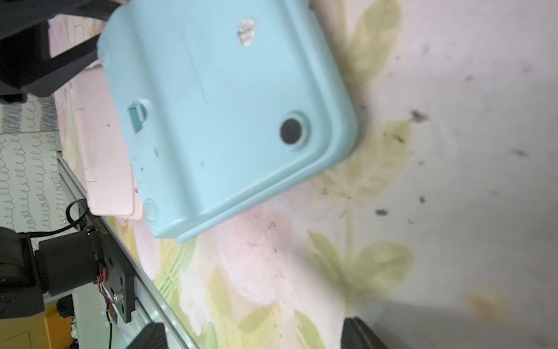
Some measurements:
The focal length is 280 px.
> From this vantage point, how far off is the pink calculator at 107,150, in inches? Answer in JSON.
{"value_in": 8.2}
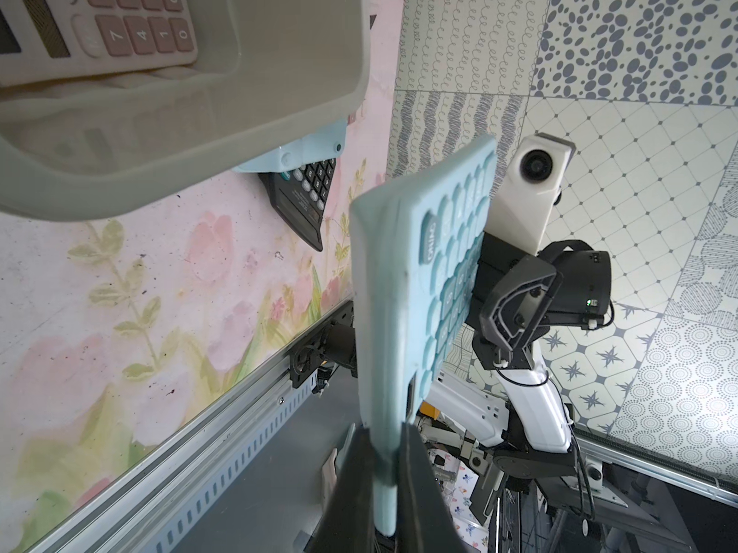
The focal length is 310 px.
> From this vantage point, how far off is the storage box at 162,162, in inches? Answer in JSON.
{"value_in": 4.3}
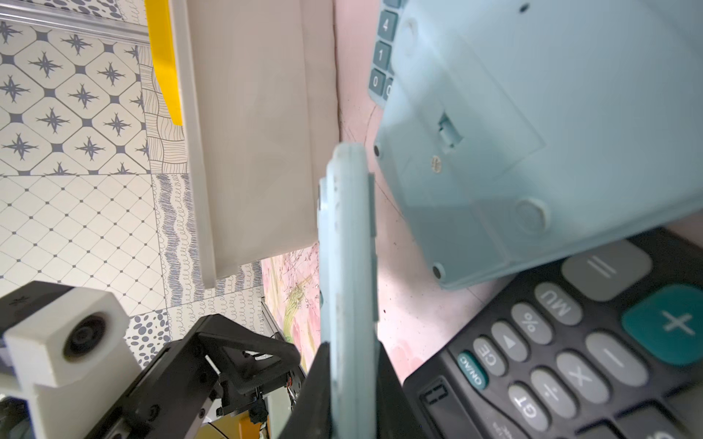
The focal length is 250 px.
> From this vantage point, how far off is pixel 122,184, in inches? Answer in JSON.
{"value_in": 25.1}
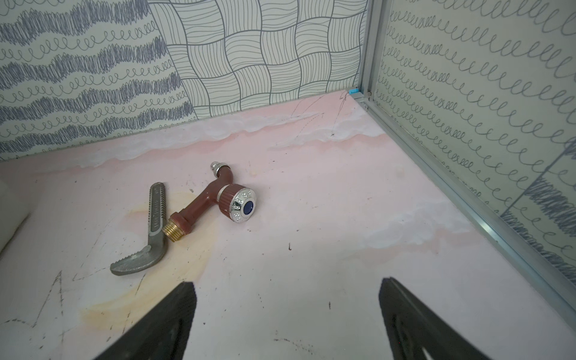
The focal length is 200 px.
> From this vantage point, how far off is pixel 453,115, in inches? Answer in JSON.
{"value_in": 11.5}
